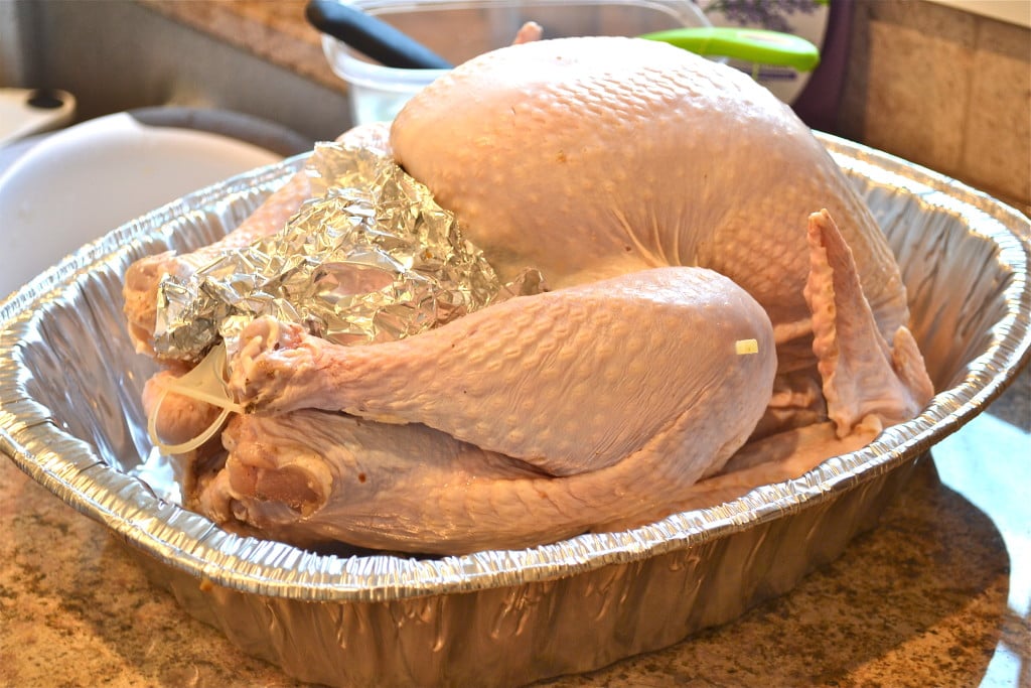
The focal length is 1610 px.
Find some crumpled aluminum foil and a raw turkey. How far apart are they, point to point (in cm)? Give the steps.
Crumpled aluminum foil: at (340, 264), depth ~ 76.2 cm
Raw turkey: at (590, 360), depth ~ 73.8 cm
Offset across the image ~ 12.6 cm
Depth offset = 76.2 - 73.8 = 2.4 cm
Straight-line distance = sqrt(offset across the image**2 + depth offset**2) = sqrt(12.6**2 + 2.4**2) = 12.8 cm
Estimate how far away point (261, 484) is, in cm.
72.6
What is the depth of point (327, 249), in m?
0.77
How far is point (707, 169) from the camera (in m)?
0.79
